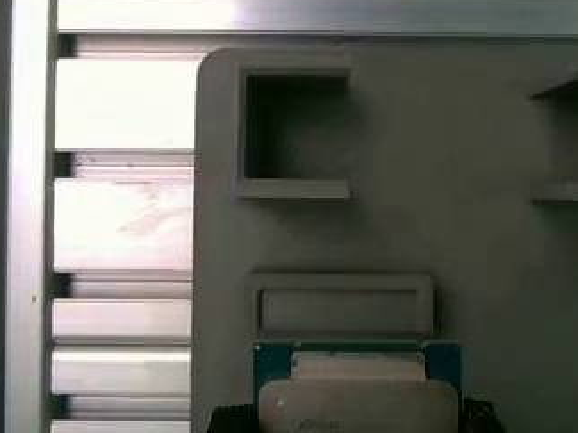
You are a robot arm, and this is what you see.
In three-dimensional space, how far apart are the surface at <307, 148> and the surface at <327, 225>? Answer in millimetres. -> They're about 25 millimetres apart.
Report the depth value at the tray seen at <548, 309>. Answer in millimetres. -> About 229 millimetres from the camera.
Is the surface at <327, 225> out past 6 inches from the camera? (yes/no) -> Yes
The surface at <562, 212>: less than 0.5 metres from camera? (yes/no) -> Yes
